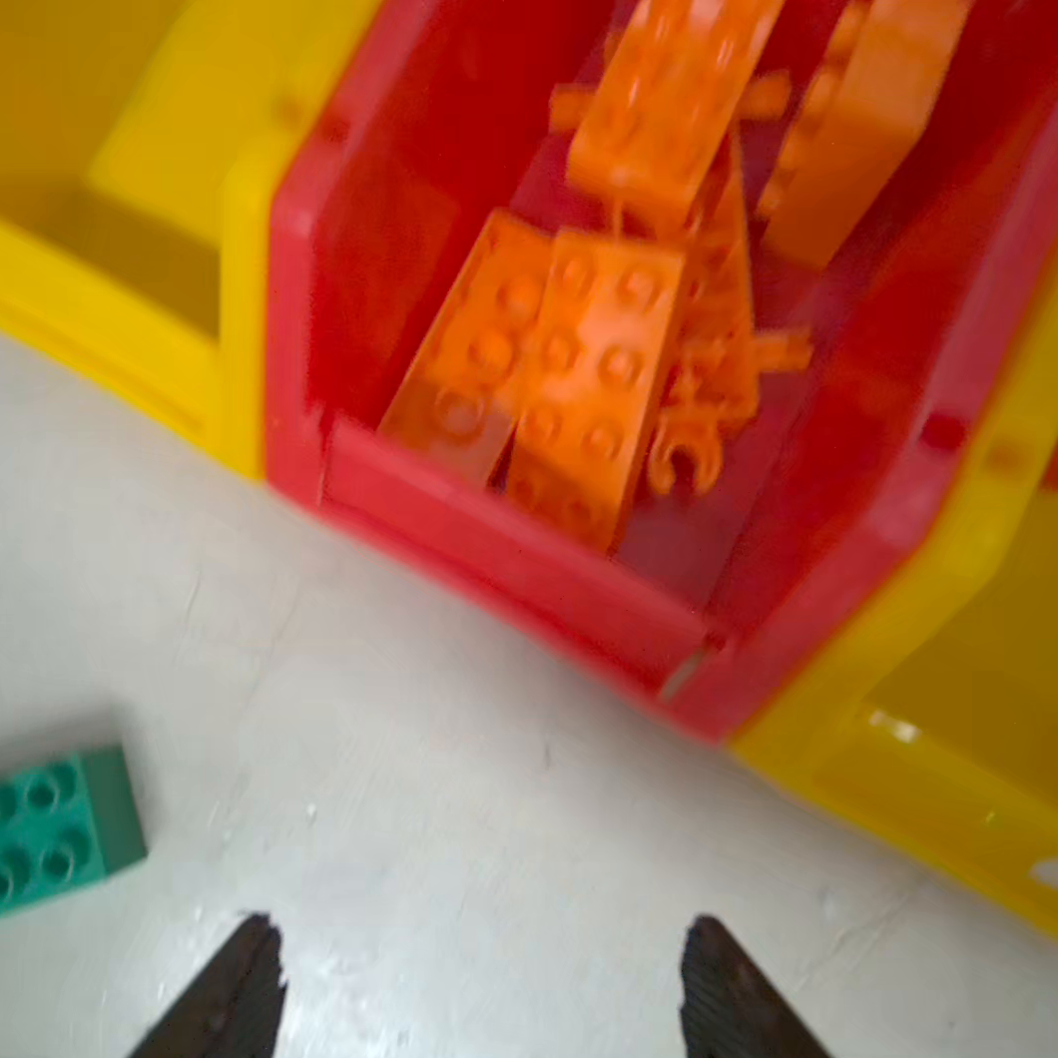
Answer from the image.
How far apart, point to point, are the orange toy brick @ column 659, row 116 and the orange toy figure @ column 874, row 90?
1.7 inches
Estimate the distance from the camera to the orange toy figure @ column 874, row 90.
5.5 inches
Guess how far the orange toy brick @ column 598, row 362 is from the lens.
6.0 inches
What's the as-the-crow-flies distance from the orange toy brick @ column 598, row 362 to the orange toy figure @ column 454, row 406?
1.6 inches
